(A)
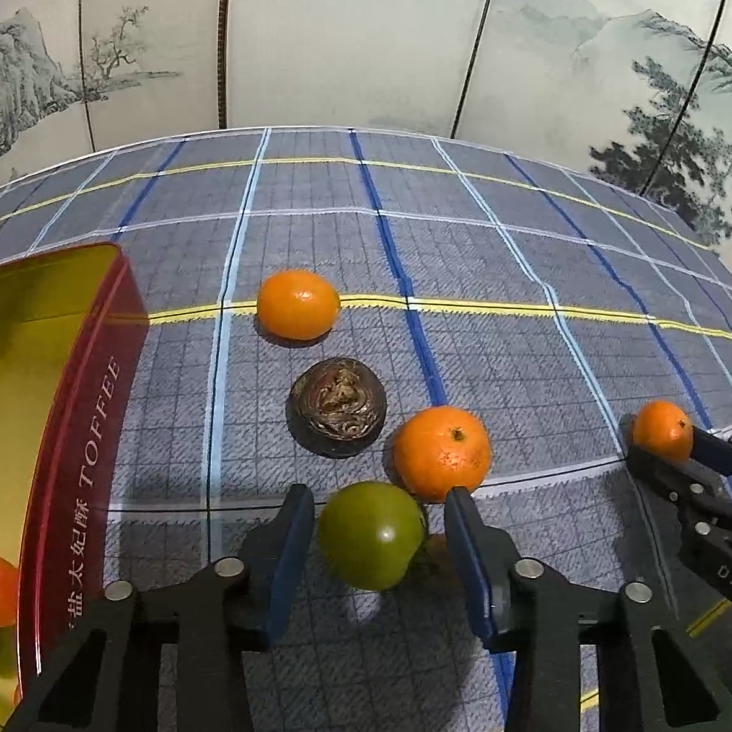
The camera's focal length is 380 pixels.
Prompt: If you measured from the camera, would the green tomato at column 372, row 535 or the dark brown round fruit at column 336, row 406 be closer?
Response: The green tomato.

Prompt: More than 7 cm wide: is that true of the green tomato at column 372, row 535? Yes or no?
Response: No.

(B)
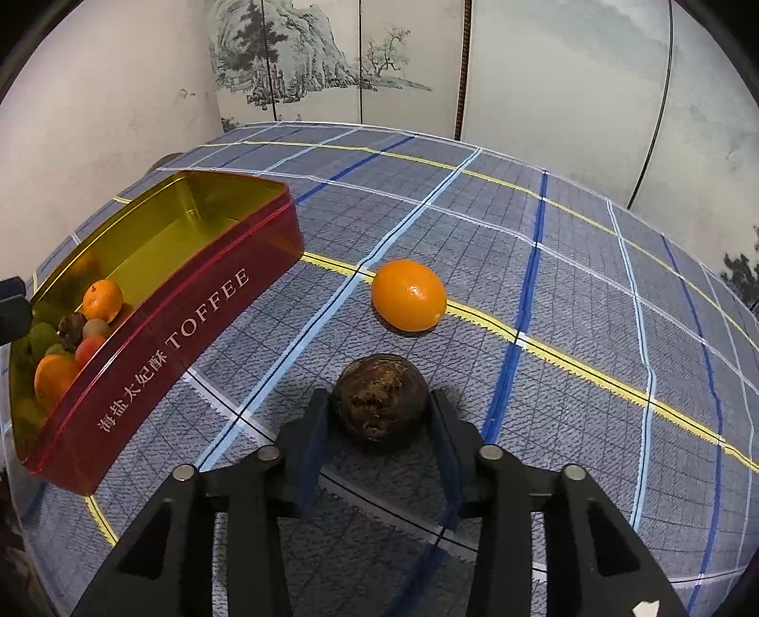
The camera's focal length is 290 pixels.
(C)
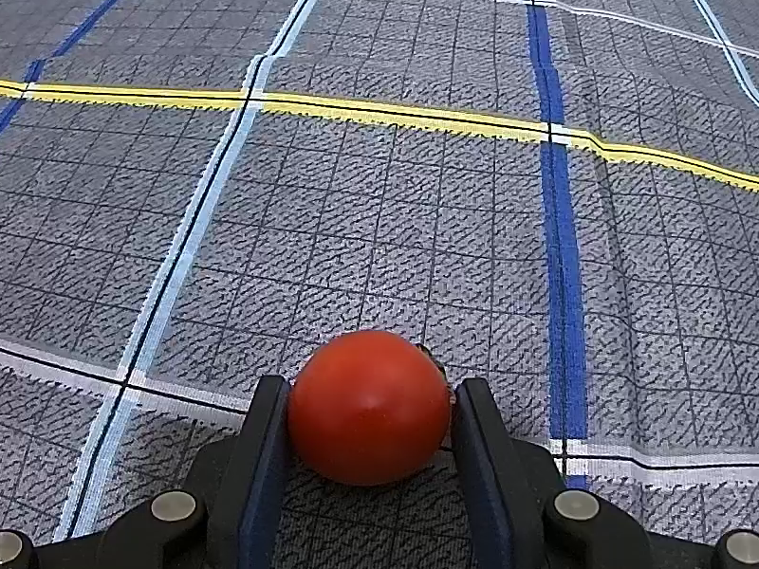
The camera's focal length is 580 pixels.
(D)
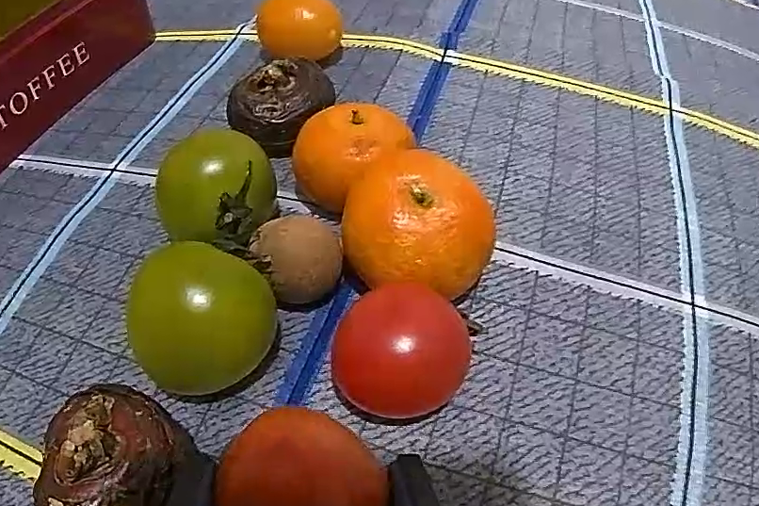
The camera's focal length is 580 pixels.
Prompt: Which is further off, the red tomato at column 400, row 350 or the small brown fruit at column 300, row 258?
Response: The small brown fruit.

